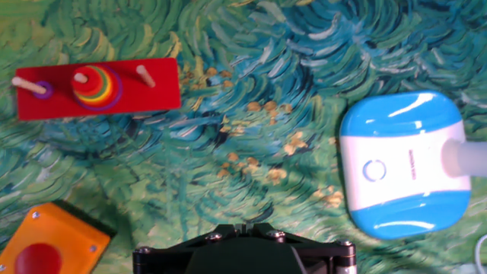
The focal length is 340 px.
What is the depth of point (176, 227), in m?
0.41
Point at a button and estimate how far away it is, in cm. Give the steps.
Pixel: (374, 167)
Edge pixels: (363, 170), (385, 170)
Size in pixels = 385 - 363 = 22 px
Physical size: about 2.6 cm
Distance from the camera = focal length * physical size / size in pixels = 340 * 2.6 / 22 = 40.2 cm
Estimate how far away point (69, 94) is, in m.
0.39
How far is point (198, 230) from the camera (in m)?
0.41
